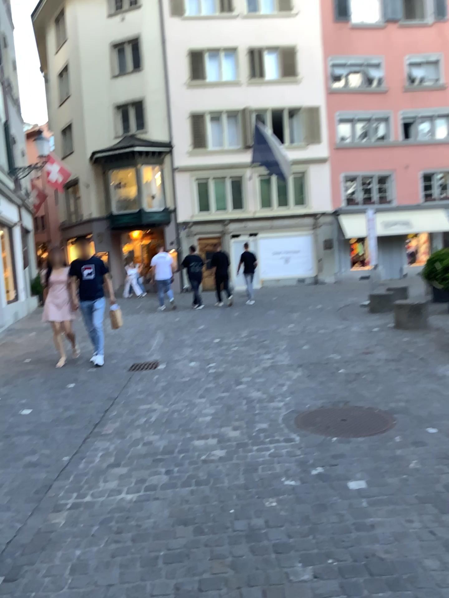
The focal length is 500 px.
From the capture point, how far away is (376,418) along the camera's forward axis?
143 inches

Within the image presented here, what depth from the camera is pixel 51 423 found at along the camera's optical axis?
4145mm

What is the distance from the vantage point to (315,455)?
307cm

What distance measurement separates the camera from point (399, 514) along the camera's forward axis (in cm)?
233

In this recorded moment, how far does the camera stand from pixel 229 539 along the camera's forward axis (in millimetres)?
2242

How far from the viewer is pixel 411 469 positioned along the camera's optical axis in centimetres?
279

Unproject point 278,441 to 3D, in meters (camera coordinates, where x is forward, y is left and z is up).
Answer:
(3.35, -0.37, -1.01)

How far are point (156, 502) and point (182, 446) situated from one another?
0.78 meters

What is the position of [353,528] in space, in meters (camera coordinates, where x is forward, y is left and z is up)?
(2.24, -0.58, -1.06)

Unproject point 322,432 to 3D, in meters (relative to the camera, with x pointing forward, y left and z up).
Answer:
(3.45, -0.69, -0.97)

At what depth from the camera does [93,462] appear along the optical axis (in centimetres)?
327

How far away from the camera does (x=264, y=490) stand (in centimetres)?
266

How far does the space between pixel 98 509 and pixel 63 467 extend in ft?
2.31

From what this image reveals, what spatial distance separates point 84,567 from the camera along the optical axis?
2145mm

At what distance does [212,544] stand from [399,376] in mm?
2947
